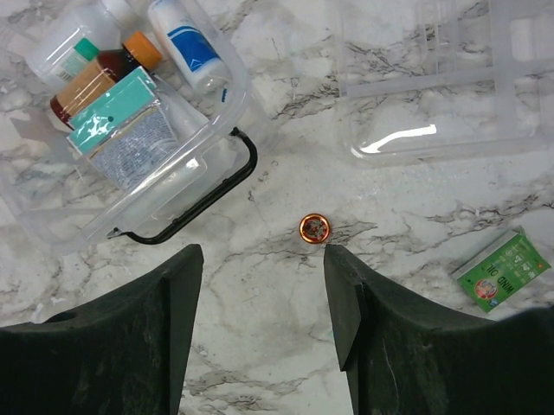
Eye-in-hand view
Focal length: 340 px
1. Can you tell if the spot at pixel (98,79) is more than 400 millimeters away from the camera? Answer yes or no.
No.
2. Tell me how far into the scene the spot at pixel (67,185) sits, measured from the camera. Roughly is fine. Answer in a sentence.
The estimated depth of the spot at pixel (67,185) from the camera is 336 millimeters.
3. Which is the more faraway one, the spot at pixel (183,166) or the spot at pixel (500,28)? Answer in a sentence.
In terms of distance to the camera, between the spot at pixel (183,166) and the spot at pixel (500,28) the larger belongs to the spot at pixel (500,28).
